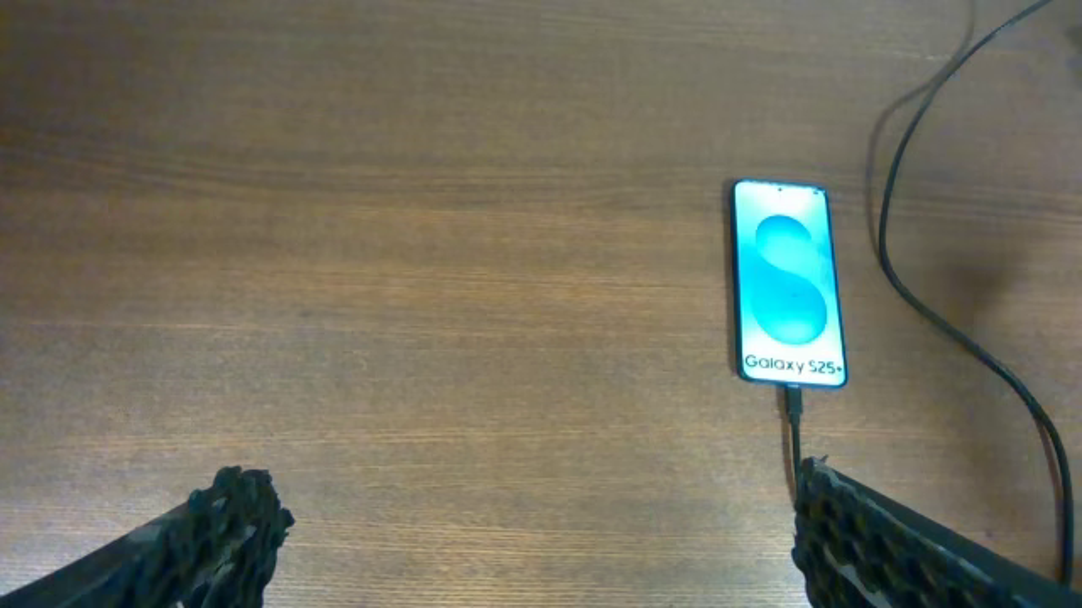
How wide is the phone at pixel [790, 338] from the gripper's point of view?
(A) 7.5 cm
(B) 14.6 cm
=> A
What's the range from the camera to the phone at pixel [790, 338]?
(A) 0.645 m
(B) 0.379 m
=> B
